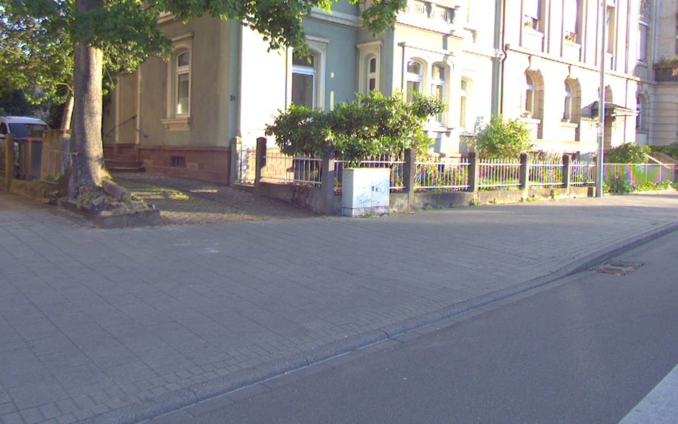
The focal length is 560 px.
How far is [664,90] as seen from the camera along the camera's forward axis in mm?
33791

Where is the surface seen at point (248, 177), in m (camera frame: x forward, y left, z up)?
(13.85, 2.26, 0.83)

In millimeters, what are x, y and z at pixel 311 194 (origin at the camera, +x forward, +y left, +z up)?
(11855, 595, 368)

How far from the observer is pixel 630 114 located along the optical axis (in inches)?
1234

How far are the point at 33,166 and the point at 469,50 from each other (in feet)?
50.2

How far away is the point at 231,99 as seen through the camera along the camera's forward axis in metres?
13.9

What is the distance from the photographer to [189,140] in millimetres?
15559

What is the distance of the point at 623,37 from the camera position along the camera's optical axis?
30080 mm

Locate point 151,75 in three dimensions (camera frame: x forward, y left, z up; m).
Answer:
(17.01, 5.91, 4.11)

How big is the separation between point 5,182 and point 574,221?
13150 mm

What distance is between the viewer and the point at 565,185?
18.9 m

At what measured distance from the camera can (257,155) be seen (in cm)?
1313

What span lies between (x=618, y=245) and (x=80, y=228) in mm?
8669

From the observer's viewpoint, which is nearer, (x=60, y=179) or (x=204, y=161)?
(x=60, y=179)

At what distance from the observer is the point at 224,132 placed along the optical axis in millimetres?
14107

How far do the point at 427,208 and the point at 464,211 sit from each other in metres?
0.79

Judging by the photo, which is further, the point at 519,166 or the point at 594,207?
the point at 519,166

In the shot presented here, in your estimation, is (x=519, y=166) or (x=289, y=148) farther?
(x=519, y=166)

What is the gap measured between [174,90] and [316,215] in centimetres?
756

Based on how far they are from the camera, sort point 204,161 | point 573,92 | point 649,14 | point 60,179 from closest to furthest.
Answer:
1. point 60,179
2. point 204,161
3. point 573,92
4. point 649,14

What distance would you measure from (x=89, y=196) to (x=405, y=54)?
34.4 feet

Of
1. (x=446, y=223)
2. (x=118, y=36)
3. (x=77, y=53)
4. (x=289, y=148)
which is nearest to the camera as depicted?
(x=118, y=36)

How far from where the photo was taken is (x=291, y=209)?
38.3ft
